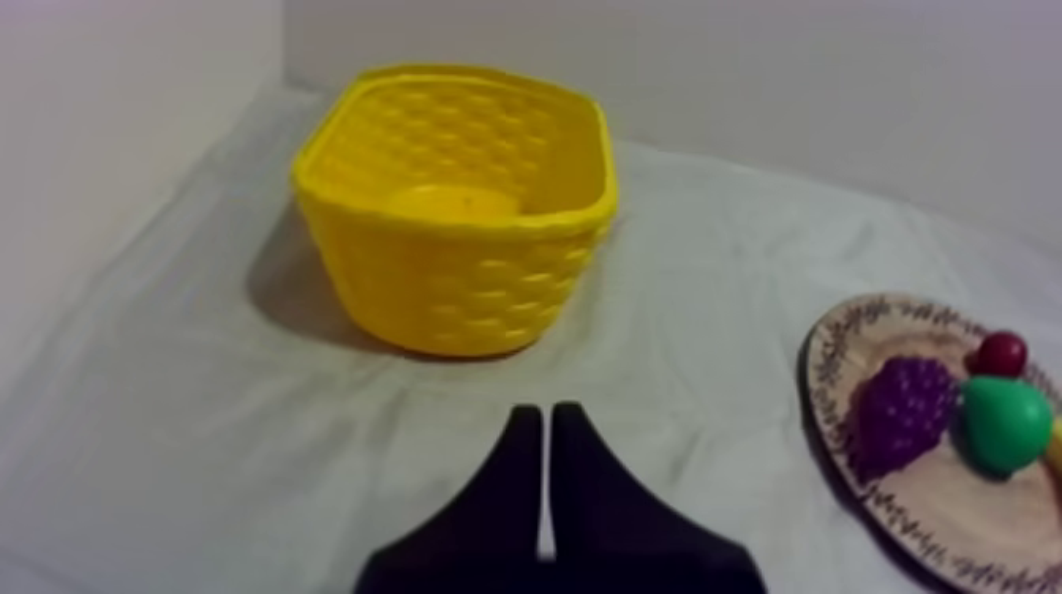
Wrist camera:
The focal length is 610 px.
[request] For my lab report, what is the width of the basket, in centimetres?
[reply] 17.2 centimeters.
[request] how far between the small red fruit at (1001, 359) and the basket at (455, 177)
Measure in centimetres.
[reply] 51.2 centimeters.
